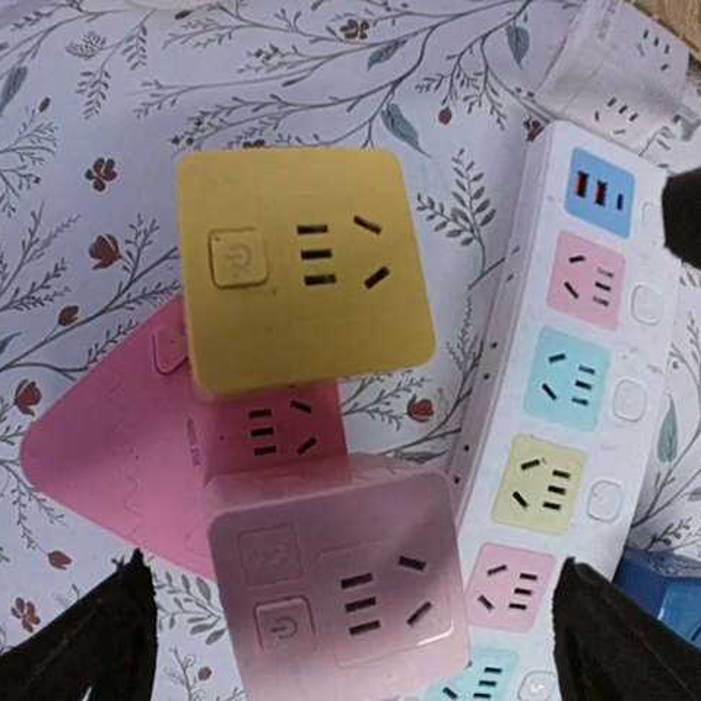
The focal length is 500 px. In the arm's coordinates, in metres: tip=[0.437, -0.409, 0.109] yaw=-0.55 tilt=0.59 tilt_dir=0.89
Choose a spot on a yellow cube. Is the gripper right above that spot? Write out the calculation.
Yellow cube: at (304, 285)
Going straight down, the gripper lands at: (350, 578)
Offset right in the picture ≈ -0.011 m
Offset up in the picture ≈ 0.067 m
Picture right, in the arm's axes = (cos(yaw), sin(yaw)) = (cos(-0.55), sin(-0.55)) = (0.853, -0.523)
Picture up, in the arm's axes = (-sin(yaw), cos(yaw)) = (0.523, 0.853)
Move = offset right * picture right + offset up * picture up = -0.011 * (0.853, -0.523) + 0.067 * (0.523, 0.853) = (0.026, 0.063) m
Target = tip + move = (0.437, -0.409) + (0.026, 0.063) = (0.463, -0.346) m
Length of the move = sqrt(0.026^2 + 0.063^2) = 0.068 m
Lined up (within 0.02 m)? 0.068 >= 0.02, so no
